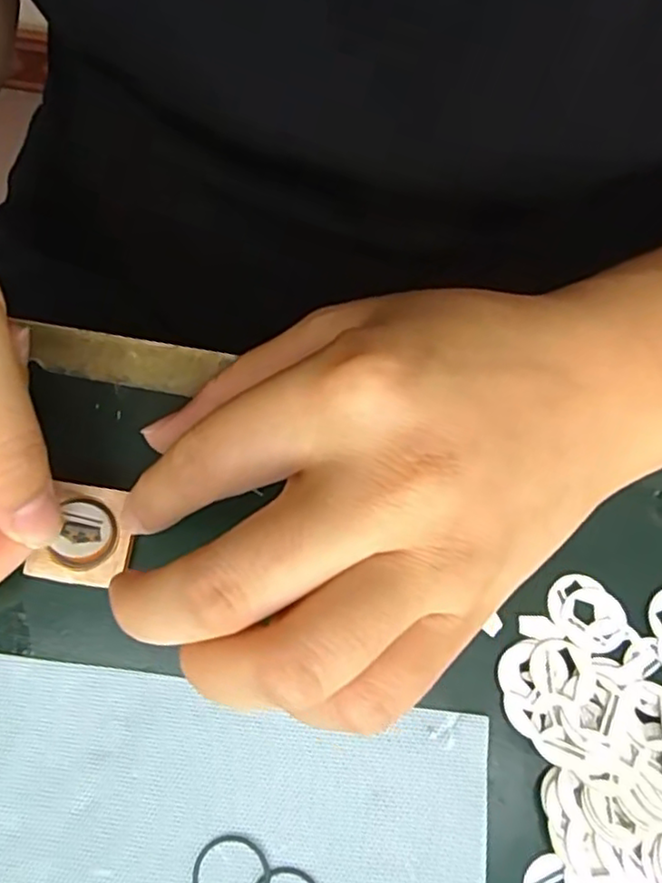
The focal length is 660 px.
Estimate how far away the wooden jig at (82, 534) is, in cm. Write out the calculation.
Endpoints: (93, 486), (73, 586)
True size ≈ 2.9 cm
Size in the image = √((93 − 73)² + (586 − 486)²) = 102 px
Depth = focal length × true size / size in the image = 660 × 2.9 / 102 = 18.8 cm
